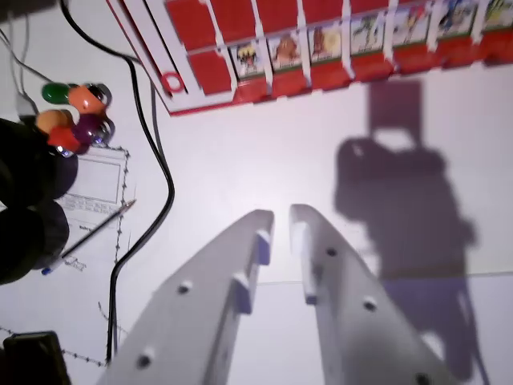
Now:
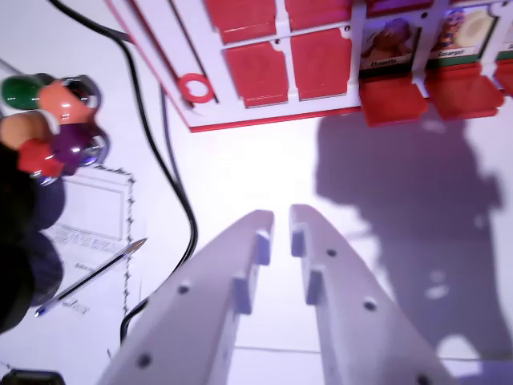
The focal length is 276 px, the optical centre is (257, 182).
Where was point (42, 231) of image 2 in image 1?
[56, 199]
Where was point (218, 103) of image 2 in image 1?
[187, 92]
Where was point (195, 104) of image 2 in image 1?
[173, 94]
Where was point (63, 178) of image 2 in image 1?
[77, 156]
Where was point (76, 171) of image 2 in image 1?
[88, 149]
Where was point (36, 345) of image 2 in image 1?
[36, 305]
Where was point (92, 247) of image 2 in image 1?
[94, 210]
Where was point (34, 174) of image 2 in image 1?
[58, 148]
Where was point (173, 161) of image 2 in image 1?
[158, 137]
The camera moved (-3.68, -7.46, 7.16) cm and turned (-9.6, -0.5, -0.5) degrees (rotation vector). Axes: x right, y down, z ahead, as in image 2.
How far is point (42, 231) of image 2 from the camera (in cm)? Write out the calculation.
In image 1: (56, 199)
Lens distortion: small
With the camera's turn undone = (56, 199) rotated by (9.6, 0.5, 0.5) degrees = (59, 151)
Disparity in y = 151 - 231 = -80 px
Pixels from centre = 151 - 182 = -31 px
Depth = (focal length × move down - pixels from centre × move ahead) / disparity = (276 × (-7.46) - (-31) × 7.16) / (-80) = (-2058.96 - (-221.96)) / (-80) = -1837 / (-80) = 23.0 cm
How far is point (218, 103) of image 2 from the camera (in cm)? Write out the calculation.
In image 1: (187, 92)
Lens distortion: small
With the camera's turn undone = (187, 92) rotated by (9.6, 0.5, 0.5) degrees = (186, 37)
Disparity in y = 37 - 103 = -66 px
Pixels from centre = 37 - 182 = -145 px
Depth = (focal length × move down - pixels from centre × move ahead) / disparity = (276 × (-7.46) - (-145) × 7.16) / (-66) = (-2058.96 - (-1038.2)) / (-66) = -1020.76 / (-66) = 15.5 cm
